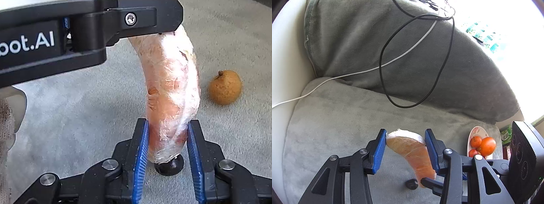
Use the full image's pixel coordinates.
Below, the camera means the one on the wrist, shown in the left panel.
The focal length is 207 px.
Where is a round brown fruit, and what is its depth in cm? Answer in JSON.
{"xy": [225, 87], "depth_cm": 16.0}
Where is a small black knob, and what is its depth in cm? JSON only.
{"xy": [169, 167], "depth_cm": 15.6}
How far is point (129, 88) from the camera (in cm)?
20.9
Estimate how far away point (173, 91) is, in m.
0.111
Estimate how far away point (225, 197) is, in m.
0.063
